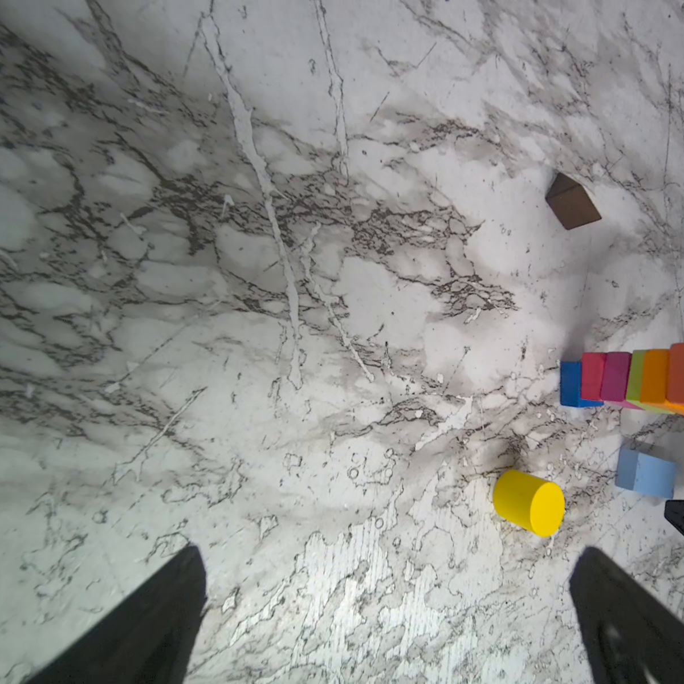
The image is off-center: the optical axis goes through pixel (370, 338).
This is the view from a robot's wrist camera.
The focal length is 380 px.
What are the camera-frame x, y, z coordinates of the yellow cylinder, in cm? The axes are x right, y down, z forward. [8.1, 8.1, 22.0]
